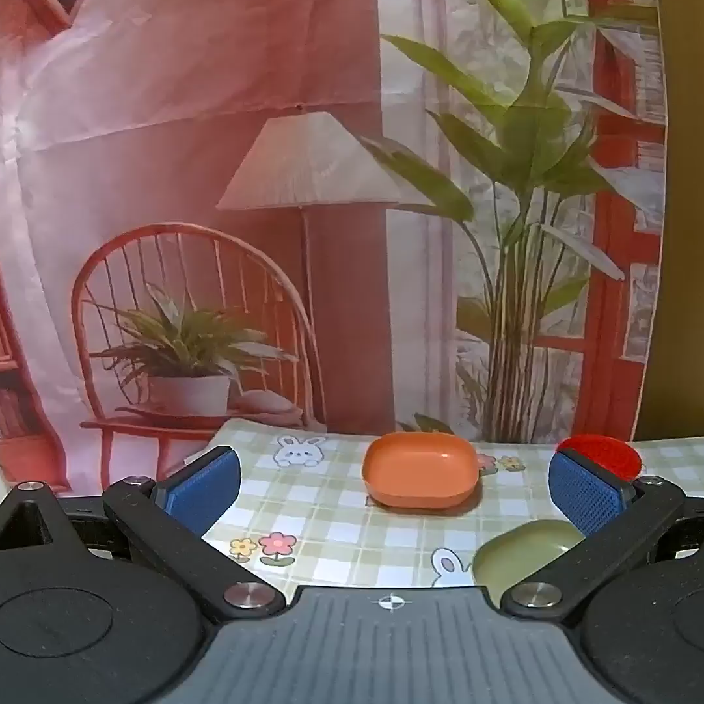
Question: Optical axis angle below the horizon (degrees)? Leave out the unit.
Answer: 22

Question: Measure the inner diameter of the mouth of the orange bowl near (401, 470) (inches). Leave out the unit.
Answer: 5.6

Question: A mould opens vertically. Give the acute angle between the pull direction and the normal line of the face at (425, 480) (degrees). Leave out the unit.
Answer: 2

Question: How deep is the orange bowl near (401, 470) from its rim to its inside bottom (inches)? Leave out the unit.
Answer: 1.0

